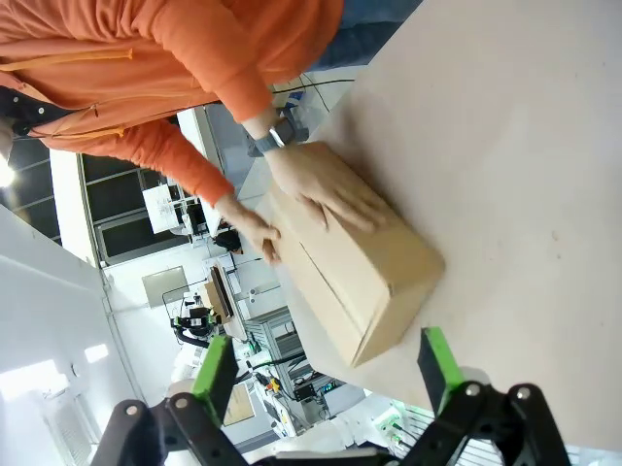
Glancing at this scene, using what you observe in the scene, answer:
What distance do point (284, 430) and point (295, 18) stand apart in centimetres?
264.4

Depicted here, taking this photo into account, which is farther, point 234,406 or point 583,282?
point 234,406

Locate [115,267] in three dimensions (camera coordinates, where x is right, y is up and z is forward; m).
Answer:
(-3.327, -0.426, 5.314)

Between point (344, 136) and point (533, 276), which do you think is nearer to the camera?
point (533, 276)

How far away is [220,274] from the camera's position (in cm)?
239.7

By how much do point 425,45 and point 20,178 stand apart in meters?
7.11

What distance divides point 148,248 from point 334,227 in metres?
5.73

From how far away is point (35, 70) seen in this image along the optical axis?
0.40 meters

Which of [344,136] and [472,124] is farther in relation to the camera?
[344,136]

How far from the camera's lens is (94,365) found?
3636 millimetres

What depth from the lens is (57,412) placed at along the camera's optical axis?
2.16 meters

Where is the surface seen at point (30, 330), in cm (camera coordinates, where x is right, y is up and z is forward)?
(-249.3, -78.3, 234.2)

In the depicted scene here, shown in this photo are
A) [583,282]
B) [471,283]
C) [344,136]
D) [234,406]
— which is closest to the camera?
[583,282]

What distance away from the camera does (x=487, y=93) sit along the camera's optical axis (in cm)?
32.7

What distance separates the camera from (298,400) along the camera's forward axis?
2.31m

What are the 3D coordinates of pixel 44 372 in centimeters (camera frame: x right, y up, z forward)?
(-229.8, -111.7, 225.2)

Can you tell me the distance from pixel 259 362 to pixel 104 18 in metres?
2.25

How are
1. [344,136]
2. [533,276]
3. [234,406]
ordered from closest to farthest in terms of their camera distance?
[533,276]
[344,136]
[234,406]

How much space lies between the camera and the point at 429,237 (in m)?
0.48

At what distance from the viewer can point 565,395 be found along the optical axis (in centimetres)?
32.1

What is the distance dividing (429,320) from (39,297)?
371.5cm

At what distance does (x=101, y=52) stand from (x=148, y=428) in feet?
1.83

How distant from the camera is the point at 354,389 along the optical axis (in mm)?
2567
